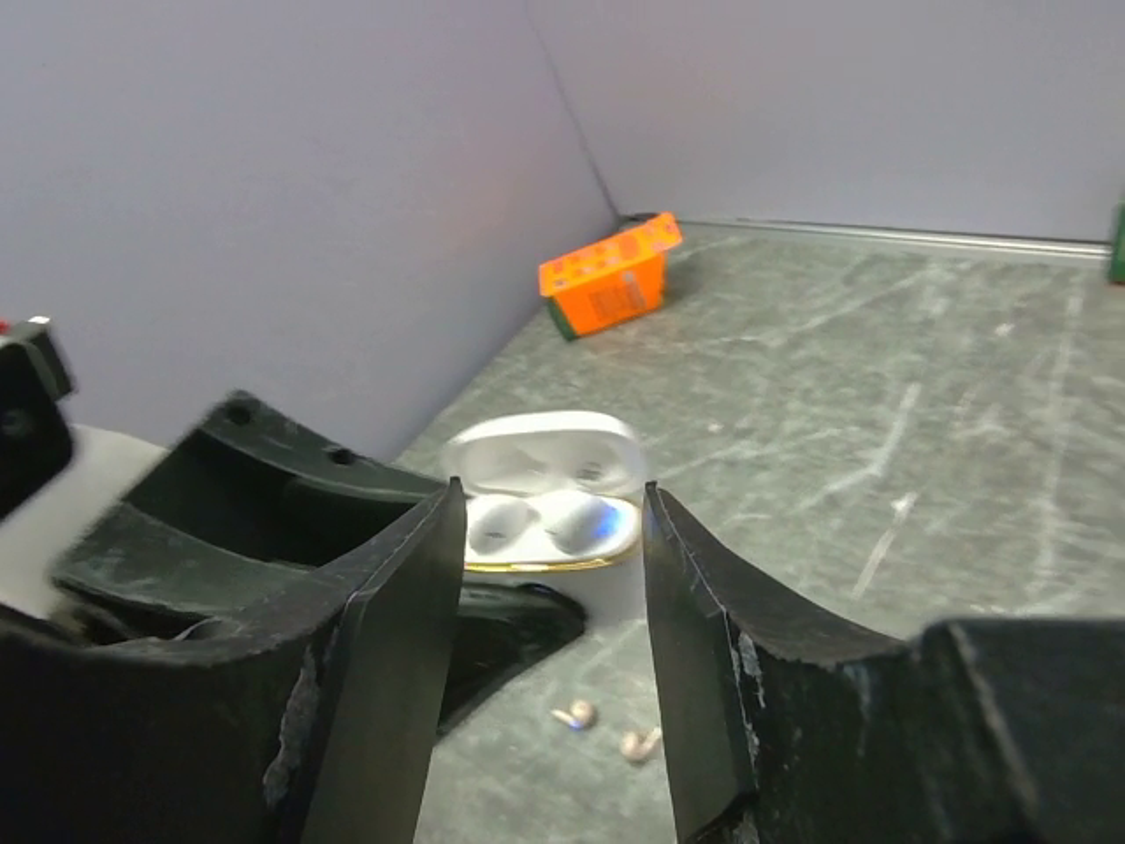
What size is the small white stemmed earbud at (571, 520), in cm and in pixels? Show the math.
Real size ≈ 1.7 cm
Endpoints: (546, 529), (614, 506)
Size in pixels = √((614 − 546)² + (529 − 506)²) = 72 px
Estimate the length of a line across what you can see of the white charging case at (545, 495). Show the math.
Real size ≈ 3.8 cm
Endpoints: (543, 414), (547, 570)
Size in pixels = √((547 − 543)² + (570 − 414)²) = 156 px
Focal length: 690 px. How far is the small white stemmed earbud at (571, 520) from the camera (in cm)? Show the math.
Depth = focal length × real size ÷ size in pixels = 690 × 1.7 ÷ 72 = 16.3 cm
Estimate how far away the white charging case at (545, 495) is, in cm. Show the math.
Depth = focal length × real size ÷ size in pixels = 690 × 3.8 ÷ 156 = 16.8 cm
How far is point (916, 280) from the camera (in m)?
0.66
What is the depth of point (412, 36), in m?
0.72
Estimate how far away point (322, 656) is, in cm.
7.0
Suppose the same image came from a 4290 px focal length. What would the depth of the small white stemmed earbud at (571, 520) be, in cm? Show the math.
Depth = focal length × real size ÷ size in pixels = 4290 × 1.7 ÷ 72 = 101.3 cm
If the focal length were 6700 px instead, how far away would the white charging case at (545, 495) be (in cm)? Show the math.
Depth = focal length × real size ÷ size in pixels = 6700 × 3.8 ÷ 156 = 163.2 cm
